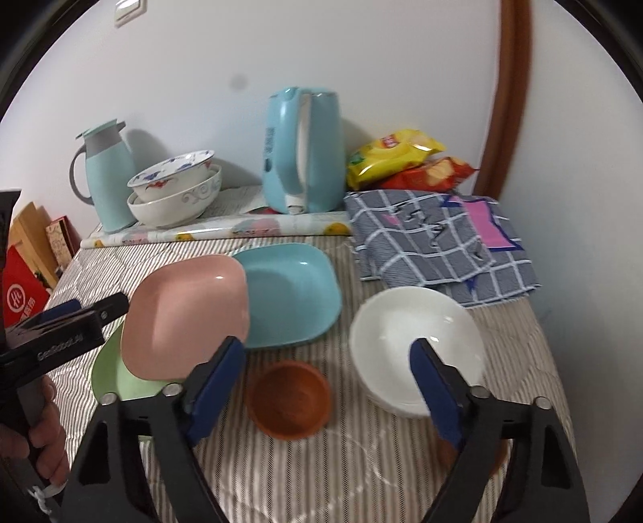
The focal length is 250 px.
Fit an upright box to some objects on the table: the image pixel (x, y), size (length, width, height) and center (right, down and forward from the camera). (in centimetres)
- brown bowl: [289, 400]; [7.0, 6.7, 2.7]; [-2.7, 12.2, 18.9] cm

